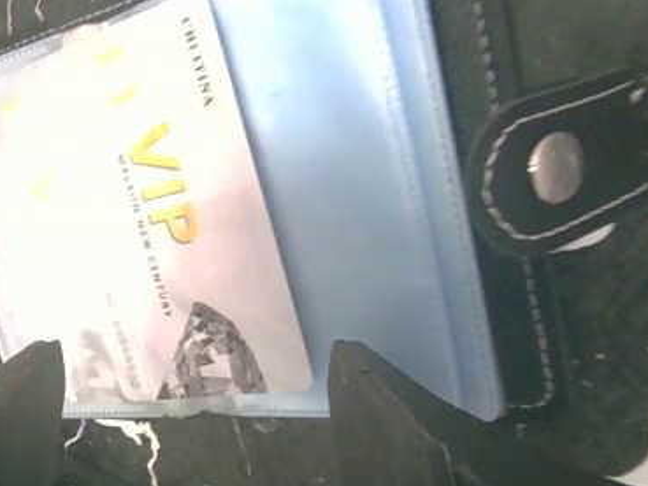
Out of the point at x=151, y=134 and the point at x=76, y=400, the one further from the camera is the point at x=76, y=400.
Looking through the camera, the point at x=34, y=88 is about 17.2 centimeters away.
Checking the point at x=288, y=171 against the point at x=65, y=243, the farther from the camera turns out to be the point at x=65, y=243.
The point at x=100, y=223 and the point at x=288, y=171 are 5.1 centimeters apart.
